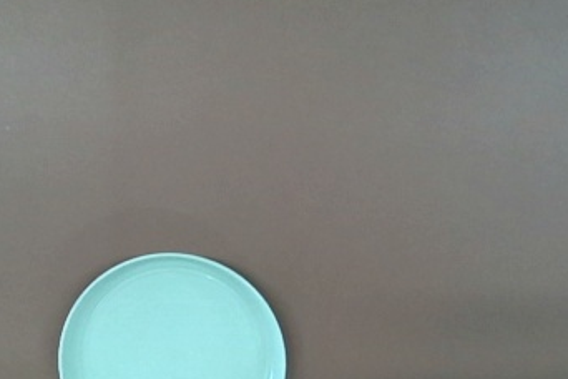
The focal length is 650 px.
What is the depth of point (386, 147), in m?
0.55
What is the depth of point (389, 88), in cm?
53.7
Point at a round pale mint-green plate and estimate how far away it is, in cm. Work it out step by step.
Pixel: (171, 346)
Edge pixels: (58, 361), (284, 361)
Size in the image = 284 - 58 = 226 px
True size ≈ 19.8 cm
Depth = focal length · true size / size in the image = 650 · 19.8 / 226 = 56.9 cm
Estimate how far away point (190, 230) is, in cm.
56.5
